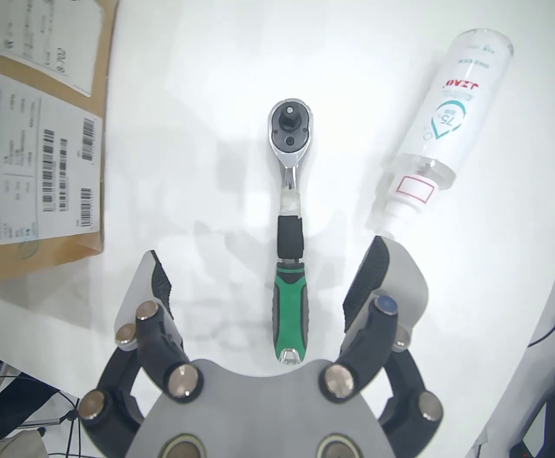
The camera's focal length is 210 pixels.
pixel (151, 400) depth estimate ... 21.5 centimeters.
distance camera to pixel (345, 123) ... 16.2 centimeters.
further back: pixel (397, 277) or the ratchet wrench at (289, 235) ... The ratchet wrench at (289, 235).
pixel (350, 69) camera range ... 15.5 centimeters.
foreground pick, pixel (443, 138) vs pixel (111, 272) ... Pixel (443, 138).
lens-to-pixel (292, 279) distance ... 15.5 centimeters.
est. distance the ratchet wrench at (289, 235) to pixel (345, 123) ... 9.9 centimeters.
